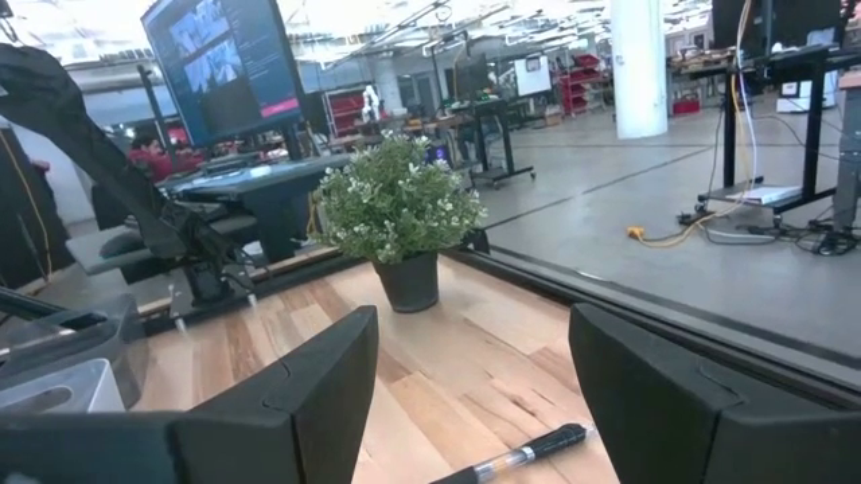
**Tell me how much farther the gripper must advance to line up with the small potted plant. I need it in metres. Return JSON.**
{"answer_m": 0.380}

**For the small potted plant, what's the left/right correction for the gripper, in metres? Return JSON. Positive means right.**
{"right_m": -0.045}

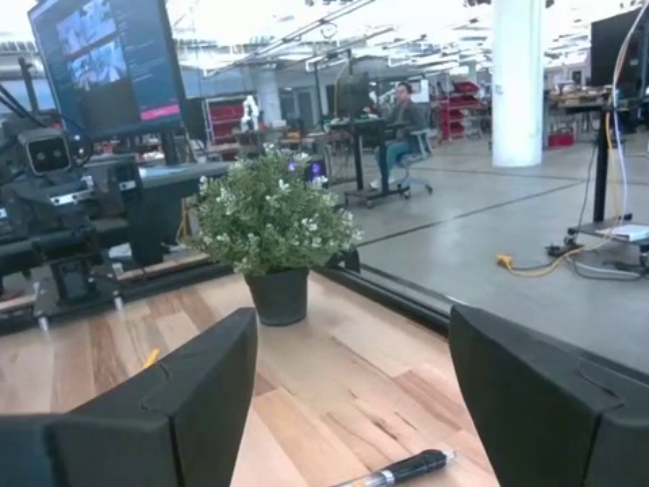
**Tell me how much farther the gripper must advance to line up with the black pen. I need it in metres. Return JSON.**
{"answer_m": 0.144}

**For the black pen, what's the left/right correction for the gripper, in metres? Return JSON. Count right as positive.**
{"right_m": 0.077}

